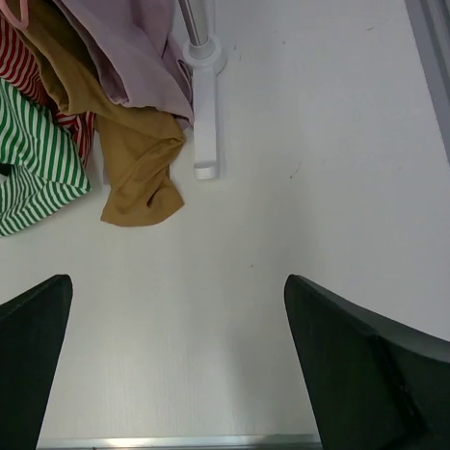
the pink garment @ x=133, y=48 offset left or right: left by 4.4 cm
lateral gap to the tan garment @ x=142, y=139: left by 4.8 cm
